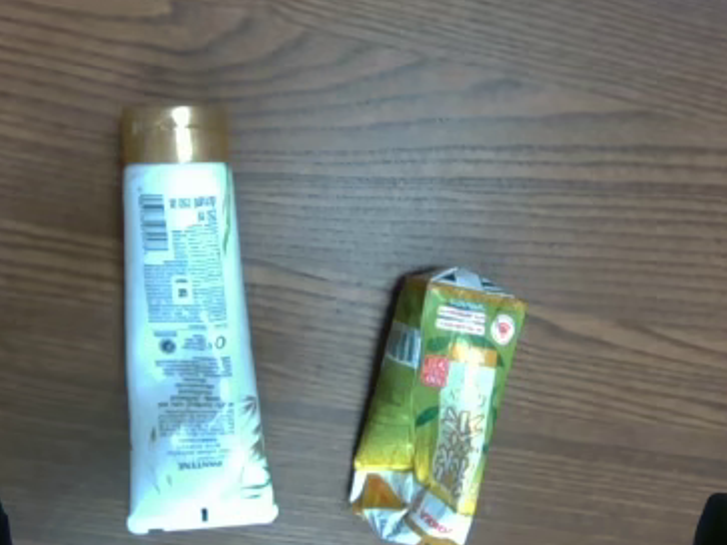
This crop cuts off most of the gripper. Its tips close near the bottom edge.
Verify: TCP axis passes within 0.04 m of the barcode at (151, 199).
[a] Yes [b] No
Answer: b
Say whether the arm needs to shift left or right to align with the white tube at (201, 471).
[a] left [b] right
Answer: a
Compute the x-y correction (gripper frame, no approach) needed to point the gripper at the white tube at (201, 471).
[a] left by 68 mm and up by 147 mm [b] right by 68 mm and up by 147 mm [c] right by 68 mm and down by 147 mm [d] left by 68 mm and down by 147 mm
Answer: d
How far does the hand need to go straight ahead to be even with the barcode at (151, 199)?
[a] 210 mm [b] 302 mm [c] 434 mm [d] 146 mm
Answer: a
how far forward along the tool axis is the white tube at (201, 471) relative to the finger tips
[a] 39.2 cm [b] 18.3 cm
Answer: b
